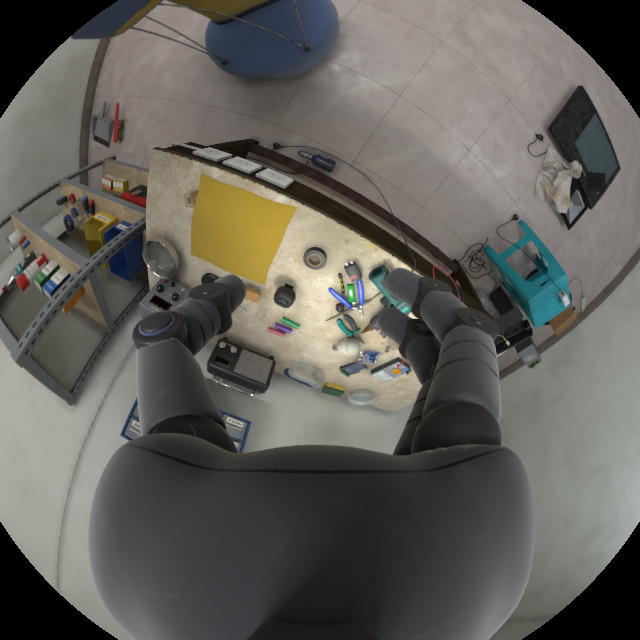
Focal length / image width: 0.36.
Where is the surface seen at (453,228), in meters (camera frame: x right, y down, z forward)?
(0.708, -0.485, 0.998)

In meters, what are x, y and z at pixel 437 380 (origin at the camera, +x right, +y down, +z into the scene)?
(0.037, 0.019, 0.063)

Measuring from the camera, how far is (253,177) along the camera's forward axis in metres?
0.463

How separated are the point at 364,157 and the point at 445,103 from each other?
489 mm

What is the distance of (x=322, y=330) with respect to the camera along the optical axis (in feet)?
2.502

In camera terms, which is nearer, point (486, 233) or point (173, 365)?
point (173, 365)

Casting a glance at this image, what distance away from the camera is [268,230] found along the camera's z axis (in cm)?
52.3

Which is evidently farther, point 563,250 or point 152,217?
point 563,250

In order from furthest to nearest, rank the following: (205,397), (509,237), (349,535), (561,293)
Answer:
(509,237), (561,293), (205,397), (349,535)

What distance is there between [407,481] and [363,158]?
1131 mm

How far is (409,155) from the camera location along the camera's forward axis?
789 millimetres

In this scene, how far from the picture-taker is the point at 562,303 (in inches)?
25.66

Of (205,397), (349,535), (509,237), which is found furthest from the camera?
(509,237)

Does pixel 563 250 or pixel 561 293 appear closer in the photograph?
pixel 561 293

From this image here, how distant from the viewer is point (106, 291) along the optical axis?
0.789 metres

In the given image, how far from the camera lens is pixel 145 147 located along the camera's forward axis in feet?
2.601

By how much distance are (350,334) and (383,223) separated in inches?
26.58

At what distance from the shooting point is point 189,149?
43.5 centimetres

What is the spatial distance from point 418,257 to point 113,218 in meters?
1.277

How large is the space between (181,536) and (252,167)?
646 millimetres

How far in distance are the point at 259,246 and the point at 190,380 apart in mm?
551

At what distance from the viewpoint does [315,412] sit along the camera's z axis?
3.328 feet

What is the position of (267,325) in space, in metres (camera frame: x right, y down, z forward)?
(-0.184, 0.019, 0.786)
